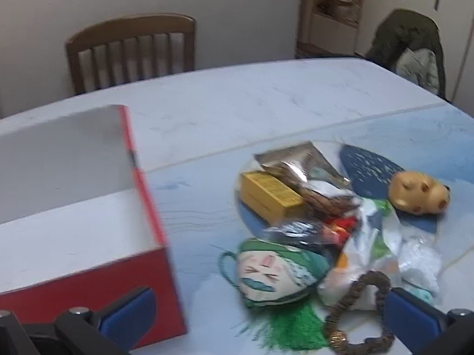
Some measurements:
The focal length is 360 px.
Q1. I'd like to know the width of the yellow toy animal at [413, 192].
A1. 0.045 m.

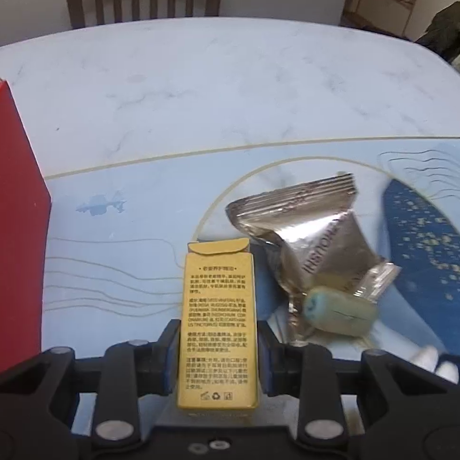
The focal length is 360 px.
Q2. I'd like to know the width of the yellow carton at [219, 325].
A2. 0.030 m.

